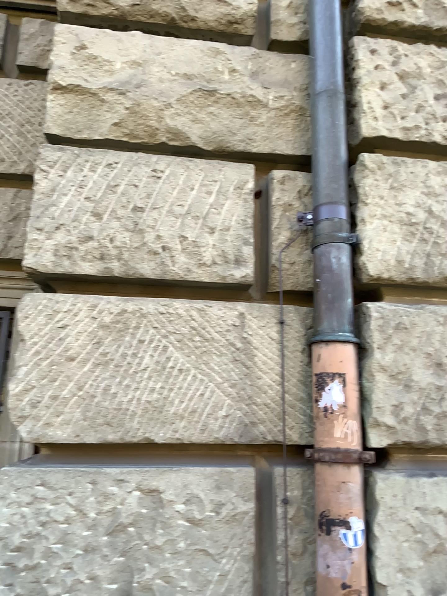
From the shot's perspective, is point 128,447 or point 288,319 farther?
point 288,319

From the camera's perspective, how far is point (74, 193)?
5.22ft

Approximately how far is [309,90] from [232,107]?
0.97 feet

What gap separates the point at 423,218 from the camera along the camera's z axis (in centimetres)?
163

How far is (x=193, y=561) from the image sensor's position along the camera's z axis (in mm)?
1396

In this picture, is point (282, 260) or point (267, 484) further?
point (282, 260)

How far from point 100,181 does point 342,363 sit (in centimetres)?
96

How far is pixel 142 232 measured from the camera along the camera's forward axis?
1.59 meters

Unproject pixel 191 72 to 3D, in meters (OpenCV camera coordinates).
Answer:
(-0.12, -0.80, 1.79)

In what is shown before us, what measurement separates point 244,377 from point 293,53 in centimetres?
131

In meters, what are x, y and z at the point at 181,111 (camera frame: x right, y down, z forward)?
(-0.15, -0.64, 1.76)

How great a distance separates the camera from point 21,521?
4.39 ft

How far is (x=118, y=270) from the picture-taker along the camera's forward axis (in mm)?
1552

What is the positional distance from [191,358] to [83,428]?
372 mm

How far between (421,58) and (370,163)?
54 cm

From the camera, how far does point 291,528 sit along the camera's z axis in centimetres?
146

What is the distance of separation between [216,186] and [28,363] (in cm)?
82

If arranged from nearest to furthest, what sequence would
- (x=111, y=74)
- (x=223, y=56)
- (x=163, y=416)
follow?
(x=163, y=416) < (x=111, y=74) < (x=223, y=56)

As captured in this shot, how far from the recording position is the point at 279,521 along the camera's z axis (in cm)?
147

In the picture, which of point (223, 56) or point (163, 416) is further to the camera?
point (223, 56)

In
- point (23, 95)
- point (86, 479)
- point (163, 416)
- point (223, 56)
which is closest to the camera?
point (86, 479)

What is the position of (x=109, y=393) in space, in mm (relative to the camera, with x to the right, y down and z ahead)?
(-336, 302, 1464)

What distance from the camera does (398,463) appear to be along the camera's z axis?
4.74ft
